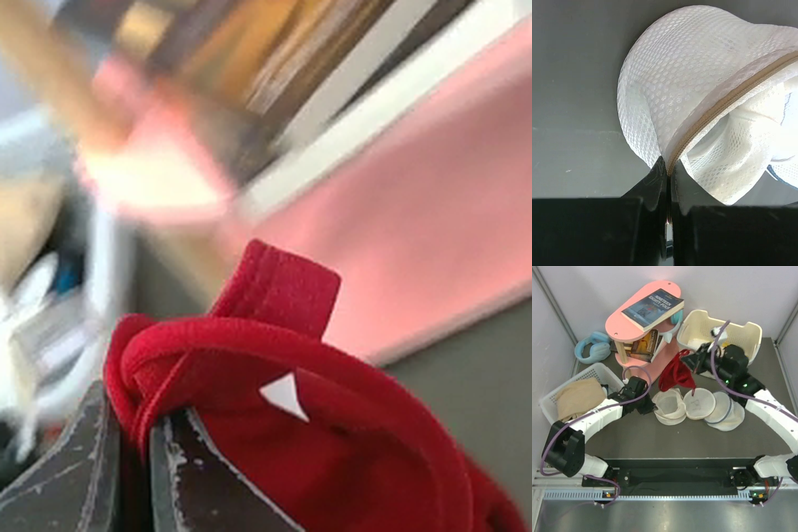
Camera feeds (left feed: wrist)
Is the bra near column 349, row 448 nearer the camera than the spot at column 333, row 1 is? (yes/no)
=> yes
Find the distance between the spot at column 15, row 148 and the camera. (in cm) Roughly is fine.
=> around 65 centimeters
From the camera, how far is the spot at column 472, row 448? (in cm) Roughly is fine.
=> around 47 centimeters
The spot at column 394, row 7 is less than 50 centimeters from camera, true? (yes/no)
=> yes
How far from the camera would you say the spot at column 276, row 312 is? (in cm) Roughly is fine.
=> around 13 centimeters
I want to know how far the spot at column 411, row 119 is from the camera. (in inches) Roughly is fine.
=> around 14 inches
